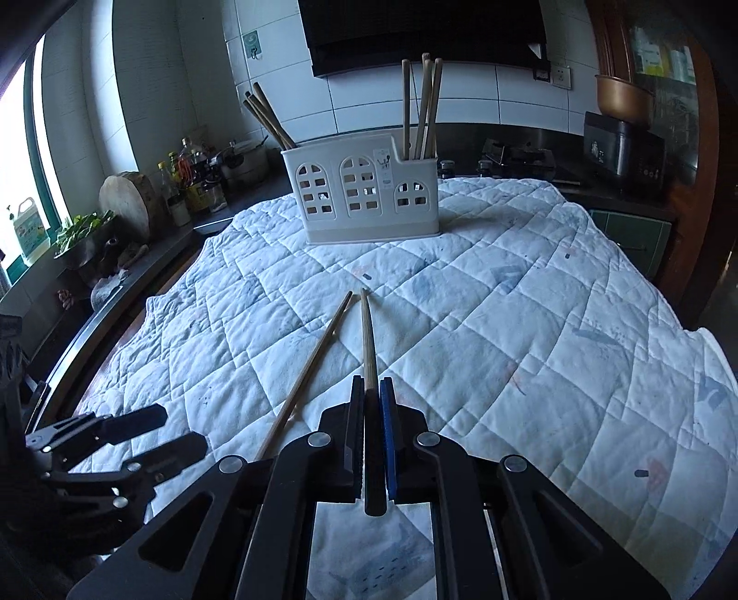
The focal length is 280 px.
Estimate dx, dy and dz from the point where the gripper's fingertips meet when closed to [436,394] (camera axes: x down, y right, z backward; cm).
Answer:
(1.9, 4.7, -6.0)

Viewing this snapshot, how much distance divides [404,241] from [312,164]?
0.513 ft

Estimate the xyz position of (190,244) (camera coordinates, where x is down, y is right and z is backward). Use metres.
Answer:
(-0.211, -0.539, -0.724)

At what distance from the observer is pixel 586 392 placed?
0.160m

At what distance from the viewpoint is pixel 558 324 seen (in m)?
0.215

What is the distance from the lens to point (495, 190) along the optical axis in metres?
0.476

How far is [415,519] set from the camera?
0.415ft

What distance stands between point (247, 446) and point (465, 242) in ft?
1.072

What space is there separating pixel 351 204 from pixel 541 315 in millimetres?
260

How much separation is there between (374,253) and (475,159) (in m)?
0.736

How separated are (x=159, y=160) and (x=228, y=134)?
0.349 metres

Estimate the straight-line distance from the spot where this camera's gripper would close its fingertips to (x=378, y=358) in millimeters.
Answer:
95

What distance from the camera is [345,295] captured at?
292 millimetres

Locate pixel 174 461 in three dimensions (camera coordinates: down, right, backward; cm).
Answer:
(7.6, -10.0, -10.7)

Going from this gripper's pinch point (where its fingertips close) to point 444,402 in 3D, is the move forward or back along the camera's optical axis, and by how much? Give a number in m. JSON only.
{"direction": "forward", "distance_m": 0.054}

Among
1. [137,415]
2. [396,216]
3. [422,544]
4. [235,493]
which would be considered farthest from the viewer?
[396,216]

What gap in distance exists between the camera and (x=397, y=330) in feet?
0.797

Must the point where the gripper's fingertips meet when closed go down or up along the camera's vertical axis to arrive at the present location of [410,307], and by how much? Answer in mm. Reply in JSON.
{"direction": "up", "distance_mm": 43}

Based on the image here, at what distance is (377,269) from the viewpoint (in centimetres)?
32.0

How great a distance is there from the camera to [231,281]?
362 millimetres

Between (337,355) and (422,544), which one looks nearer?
(422,544)

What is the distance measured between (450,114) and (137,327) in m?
1.174

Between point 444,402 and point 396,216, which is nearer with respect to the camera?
point 444,402

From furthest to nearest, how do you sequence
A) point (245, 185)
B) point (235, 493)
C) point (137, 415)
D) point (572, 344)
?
1. point (245, 185)
2. point (572, 344)
3. point (137, 415)
4. point (235, 493)

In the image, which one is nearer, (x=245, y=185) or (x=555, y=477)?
(x=555, y=477)

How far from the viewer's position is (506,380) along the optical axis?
187 mm

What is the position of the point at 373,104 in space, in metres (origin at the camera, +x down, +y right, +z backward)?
(-0.813, 0.022, -0.884)
